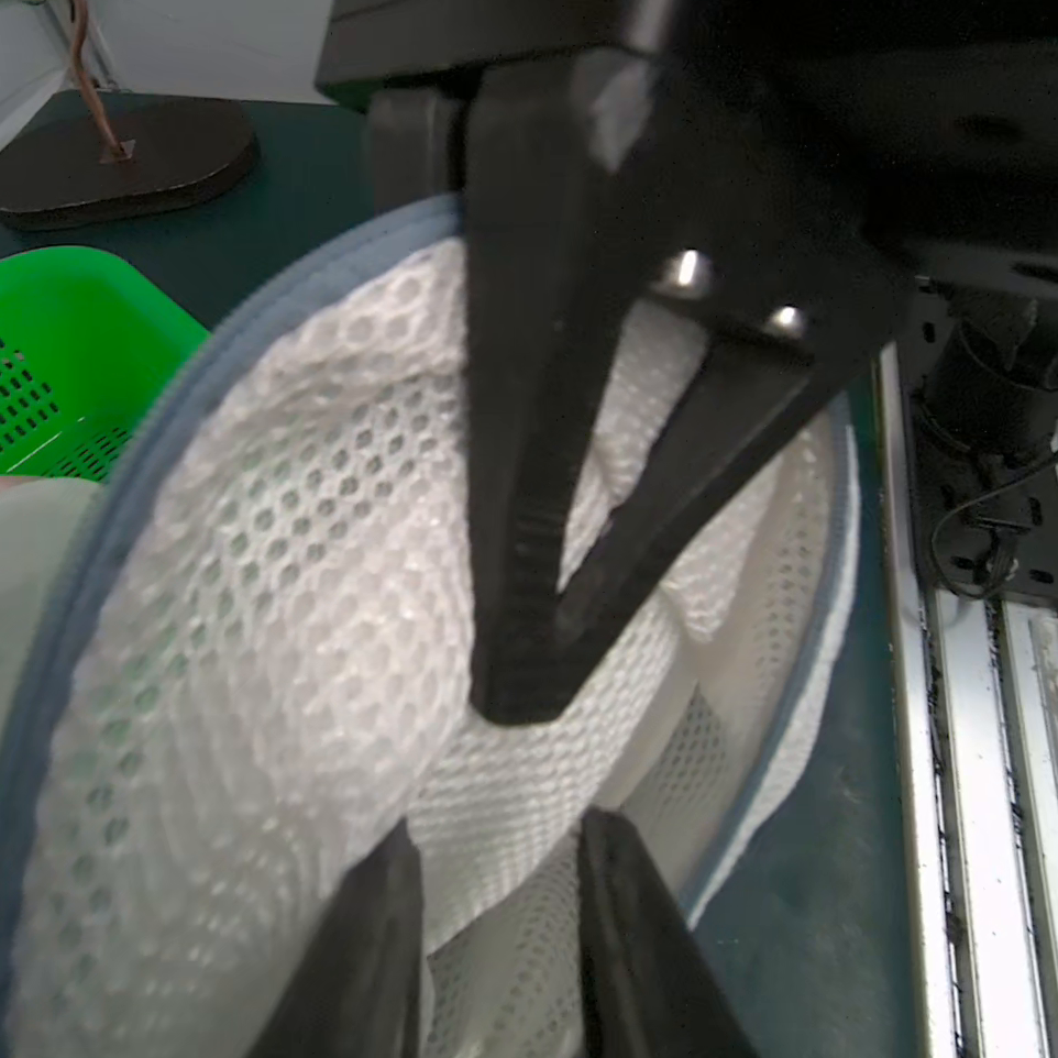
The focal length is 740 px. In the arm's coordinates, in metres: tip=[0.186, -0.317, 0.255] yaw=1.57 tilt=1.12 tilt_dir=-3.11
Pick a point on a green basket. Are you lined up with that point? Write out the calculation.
Green basket: pixel (12, 378)
Where the gripper would land if lowered straight down: (549, 979)
Error right in the picture ≈ -0.295 m
Error up in the picture ≈ 0.266 m
Picture right, in the arm's axes = (cos(yaw), sin(yaw)) = (cos(1.57), sin(1.57)) = (0.001, 1.000)
Picture up, in the arm's axes = (-sin(yaw), cos(yaw)) = (-1.000, 0.001)
Move = error right × picture right + error up × picture up = -0.295 × (0.001, 1.000) + 0.266 × (-1.000, 0.001) = (-0.266, -0.295) m
Target = tip + move = (0.186, -0.317) + (-0.266, -0.295) = (-0.080, -0.612) m
Length of the move = √((-0.266)² + (-0.295)²) = 0.397 m
Lined up (within 0.02 m)? 0.397 ≥ 0.02, so no
